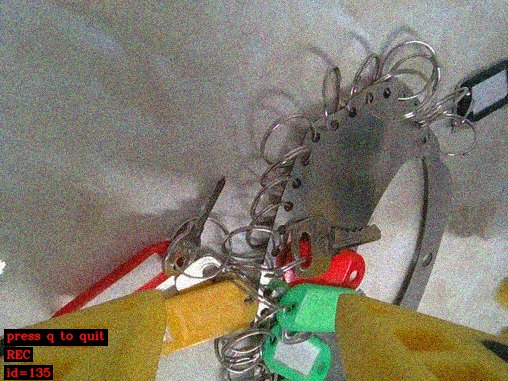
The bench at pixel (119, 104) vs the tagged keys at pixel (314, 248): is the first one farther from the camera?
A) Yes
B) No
B
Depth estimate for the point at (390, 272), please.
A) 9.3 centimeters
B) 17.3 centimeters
B
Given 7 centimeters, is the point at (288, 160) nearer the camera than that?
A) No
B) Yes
A
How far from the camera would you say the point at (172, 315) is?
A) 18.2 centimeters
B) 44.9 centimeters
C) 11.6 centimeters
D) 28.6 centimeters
C
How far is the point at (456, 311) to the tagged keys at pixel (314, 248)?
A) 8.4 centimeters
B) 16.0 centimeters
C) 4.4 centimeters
B
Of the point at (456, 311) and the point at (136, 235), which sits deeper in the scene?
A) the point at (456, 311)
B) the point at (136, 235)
A
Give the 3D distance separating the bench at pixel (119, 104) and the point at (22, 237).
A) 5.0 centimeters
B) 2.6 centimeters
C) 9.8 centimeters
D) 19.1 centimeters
A
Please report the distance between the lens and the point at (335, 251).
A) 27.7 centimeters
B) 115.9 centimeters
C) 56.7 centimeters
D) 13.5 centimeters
D
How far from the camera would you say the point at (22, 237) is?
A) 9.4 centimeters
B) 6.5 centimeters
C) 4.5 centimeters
A
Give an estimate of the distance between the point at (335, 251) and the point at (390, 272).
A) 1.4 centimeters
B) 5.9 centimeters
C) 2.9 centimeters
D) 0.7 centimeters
B
